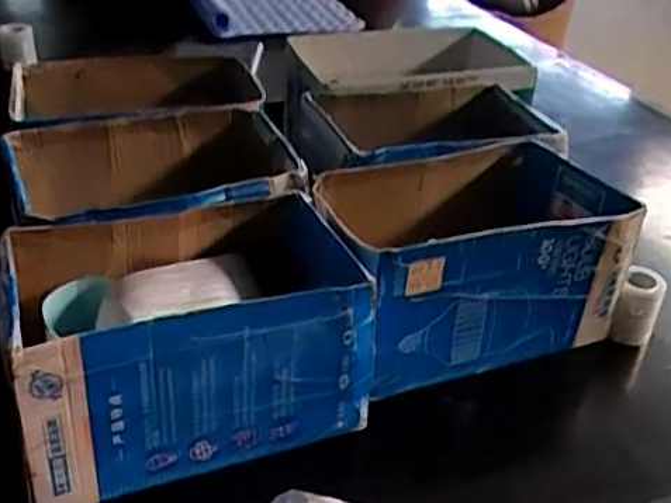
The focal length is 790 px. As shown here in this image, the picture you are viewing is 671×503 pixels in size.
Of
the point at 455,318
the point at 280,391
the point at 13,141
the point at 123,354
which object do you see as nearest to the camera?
the point at 123,354

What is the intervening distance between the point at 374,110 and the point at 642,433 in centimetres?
48.6

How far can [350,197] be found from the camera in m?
0.78

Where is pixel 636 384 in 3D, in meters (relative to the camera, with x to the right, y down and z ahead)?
(0.303, 0.134, 0.792)

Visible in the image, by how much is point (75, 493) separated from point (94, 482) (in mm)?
16

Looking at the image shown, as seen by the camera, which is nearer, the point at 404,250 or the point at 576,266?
the point at 404,250

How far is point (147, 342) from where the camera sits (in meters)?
0.55

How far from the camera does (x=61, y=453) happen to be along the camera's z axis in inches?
22.00

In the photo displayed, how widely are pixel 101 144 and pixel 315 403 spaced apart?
15.76 inches

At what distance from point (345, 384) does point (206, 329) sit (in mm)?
135

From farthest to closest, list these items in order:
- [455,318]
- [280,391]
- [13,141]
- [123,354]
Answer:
1. [13,141]
2. [455,318]
3. [280,391]
4. [123,354]

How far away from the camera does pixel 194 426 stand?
60.2 centimetres

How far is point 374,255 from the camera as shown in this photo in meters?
0.63

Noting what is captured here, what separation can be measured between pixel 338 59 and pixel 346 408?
2.026 feet

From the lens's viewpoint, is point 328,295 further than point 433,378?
No

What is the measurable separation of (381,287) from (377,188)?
16.9cm

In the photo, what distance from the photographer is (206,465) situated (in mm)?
623

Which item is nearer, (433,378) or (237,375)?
(237,375)

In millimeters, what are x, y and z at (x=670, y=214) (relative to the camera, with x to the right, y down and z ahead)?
(440, -49, 1034)

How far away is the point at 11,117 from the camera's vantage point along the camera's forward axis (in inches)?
31.39

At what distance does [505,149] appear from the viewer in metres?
0.83

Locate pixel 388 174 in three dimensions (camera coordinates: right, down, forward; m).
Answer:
(0.053, -0.076, 0.783)

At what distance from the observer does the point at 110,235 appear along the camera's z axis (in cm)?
65.3
